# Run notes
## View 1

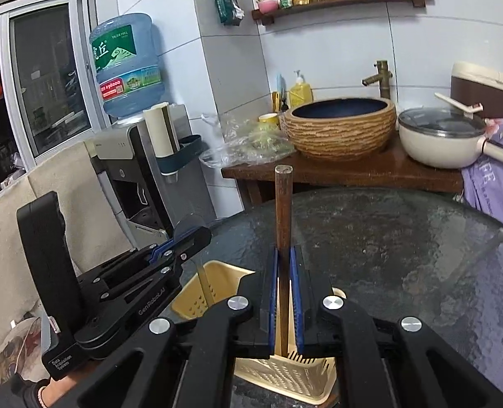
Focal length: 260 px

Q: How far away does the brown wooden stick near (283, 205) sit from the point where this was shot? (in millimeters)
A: 112 millimetres
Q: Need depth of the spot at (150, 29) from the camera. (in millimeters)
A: 752 millimetres
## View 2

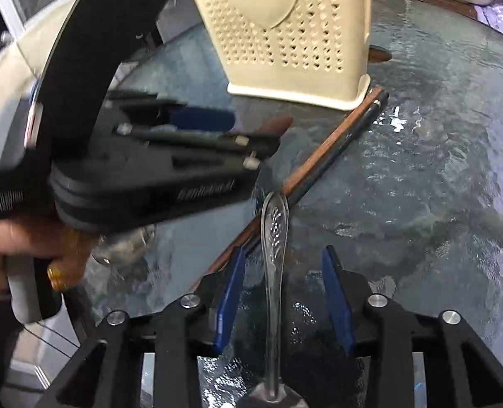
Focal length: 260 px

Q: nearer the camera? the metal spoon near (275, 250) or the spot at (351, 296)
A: the spot at (351, 296)
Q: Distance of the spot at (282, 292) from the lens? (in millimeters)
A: 132 millimetres
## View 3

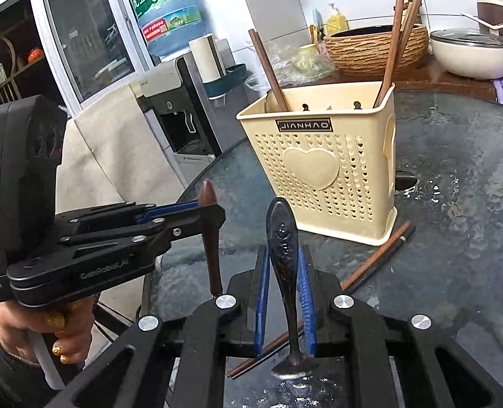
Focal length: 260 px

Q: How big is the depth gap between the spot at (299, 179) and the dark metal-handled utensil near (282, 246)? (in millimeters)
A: 123 millimetres
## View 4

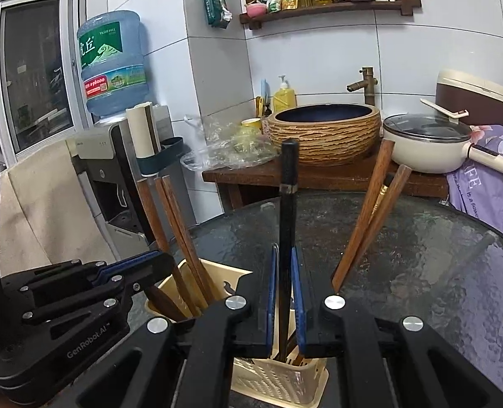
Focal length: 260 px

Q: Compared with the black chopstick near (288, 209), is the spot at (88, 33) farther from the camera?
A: yes
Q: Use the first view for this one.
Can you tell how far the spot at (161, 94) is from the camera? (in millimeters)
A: 885 millimetres
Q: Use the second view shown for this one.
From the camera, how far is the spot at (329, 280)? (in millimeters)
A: 102 millimetres
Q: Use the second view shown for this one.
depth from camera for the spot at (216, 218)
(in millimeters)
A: 168 millimetres
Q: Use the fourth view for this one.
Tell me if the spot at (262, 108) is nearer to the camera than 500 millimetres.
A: no
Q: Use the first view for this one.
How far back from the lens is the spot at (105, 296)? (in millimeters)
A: 144 millimetres
